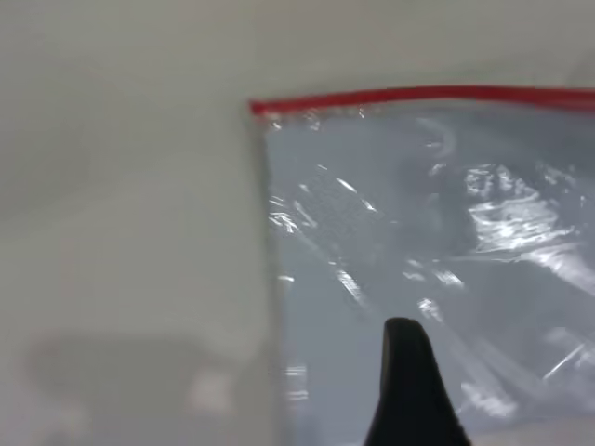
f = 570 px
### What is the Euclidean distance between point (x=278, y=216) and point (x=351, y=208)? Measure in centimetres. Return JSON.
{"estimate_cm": 5.0}

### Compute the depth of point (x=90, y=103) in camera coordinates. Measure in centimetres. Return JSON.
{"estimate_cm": 36.9}

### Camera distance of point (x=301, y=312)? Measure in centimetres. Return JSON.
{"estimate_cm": 36.1}

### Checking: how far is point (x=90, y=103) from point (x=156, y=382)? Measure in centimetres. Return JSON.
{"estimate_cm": 18.1}

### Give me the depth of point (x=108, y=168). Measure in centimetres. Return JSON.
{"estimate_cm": 36.2}

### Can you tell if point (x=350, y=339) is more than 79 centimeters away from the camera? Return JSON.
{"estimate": false}

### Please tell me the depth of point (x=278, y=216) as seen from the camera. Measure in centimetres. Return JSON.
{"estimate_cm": 37.0}

